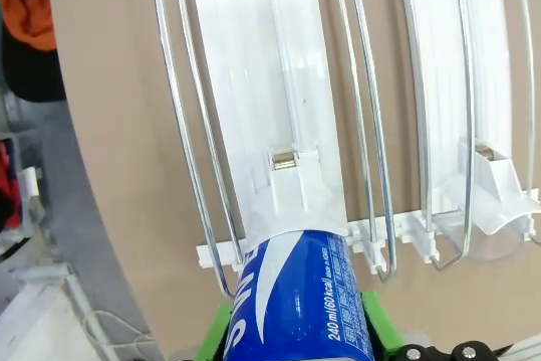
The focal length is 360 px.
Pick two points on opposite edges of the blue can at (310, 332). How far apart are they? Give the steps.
Real size ≈ 4.5 cm
Edges: (228, 332), (369, 332)
Size in pixels = 369 − 228 = 141 px
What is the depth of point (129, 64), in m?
0.188
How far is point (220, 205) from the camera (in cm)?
22.7
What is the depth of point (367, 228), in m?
0.232
